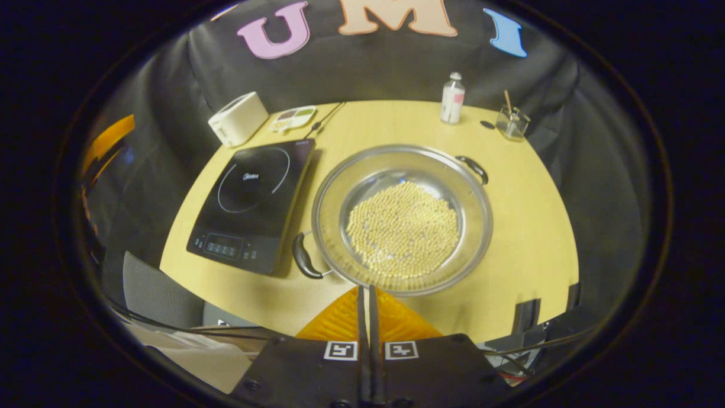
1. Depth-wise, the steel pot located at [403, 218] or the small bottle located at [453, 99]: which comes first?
steel pot
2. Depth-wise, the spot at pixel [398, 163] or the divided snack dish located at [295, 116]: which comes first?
spot at pixel [398, 163]
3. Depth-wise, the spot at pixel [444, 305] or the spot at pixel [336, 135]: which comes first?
spot at pixel [444, 305]
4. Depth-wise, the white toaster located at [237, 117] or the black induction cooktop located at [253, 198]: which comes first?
black induction cooktop
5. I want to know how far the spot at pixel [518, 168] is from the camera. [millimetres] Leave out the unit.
365
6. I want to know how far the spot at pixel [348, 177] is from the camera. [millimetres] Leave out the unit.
331
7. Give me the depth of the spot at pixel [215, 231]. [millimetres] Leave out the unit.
287
